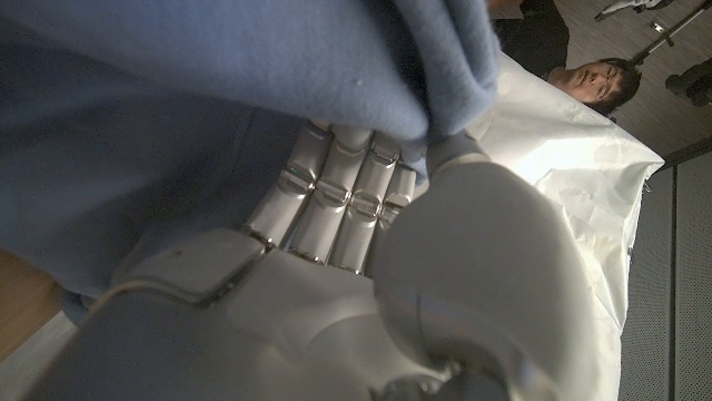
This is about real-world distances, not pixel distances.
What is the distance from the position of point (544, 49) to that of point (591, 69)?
0.709 feet

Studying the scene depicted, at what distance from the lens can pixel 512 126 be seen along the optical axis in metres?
0.573

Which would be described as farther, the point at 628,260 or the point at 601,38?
the point at 601,38

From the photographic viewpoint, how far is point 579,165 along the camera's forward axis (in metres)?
0.621

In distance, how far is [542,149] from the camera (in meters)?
0.570

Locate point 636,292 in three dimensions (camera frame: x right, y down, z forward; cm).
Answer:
(127.0, 35.2, 113.7)

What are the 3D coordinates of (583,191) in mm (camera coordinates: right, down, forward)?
(538, -41, 597)

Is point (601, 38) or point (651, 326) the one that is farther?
point (601, 38)

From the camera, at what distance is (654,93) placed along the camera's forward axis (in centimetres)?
131.7

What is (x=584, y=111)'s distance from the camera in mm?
676

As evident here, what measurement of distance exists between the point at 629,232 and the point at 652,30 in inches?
49.72

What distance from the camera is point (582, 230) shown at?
1.856 ft

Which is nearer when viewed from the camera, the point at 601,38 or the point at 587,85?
the point at 587,85

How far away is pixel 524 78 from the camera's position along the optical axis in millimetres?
685

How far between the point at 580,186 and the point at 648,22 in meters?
1.240

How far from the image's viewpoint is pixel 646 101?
1.351 metres

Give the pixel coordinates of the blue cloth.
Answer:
(223, 134)

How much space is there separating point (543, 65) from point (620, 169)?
0.702 meters
